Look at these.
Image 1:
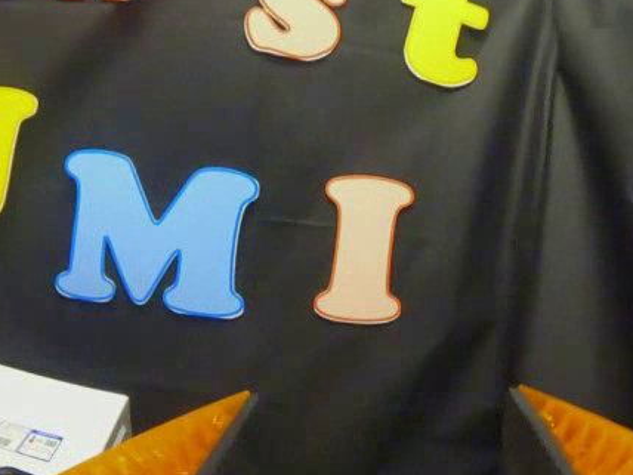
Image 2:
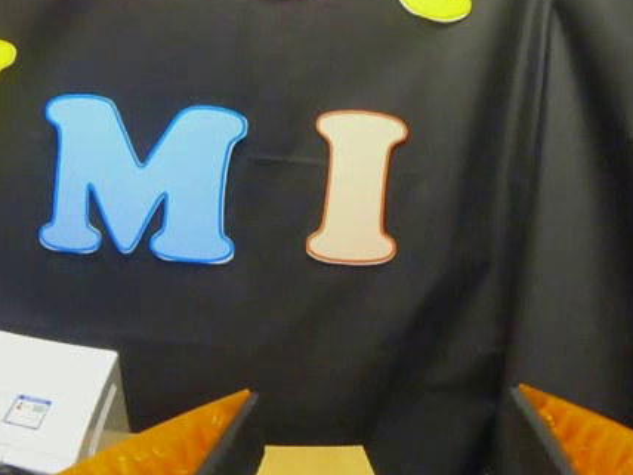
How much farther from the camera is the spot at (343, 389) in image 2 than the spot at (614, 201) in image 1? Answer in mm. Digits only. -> 172
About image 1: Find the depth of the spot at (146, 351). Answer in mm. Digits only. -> 787
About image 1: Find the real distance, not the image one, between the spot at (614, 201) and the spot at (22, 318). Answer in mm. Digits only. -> 1059
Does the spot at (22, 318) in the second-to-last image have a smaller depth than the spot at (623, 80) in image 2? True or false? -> false
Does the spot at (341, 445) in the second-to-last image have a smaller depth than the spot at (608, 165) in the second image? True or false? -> false
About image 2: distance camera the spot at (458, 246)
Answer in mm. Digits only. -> 859
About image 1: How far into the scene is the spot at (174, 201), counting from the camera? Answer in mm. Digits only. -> 783
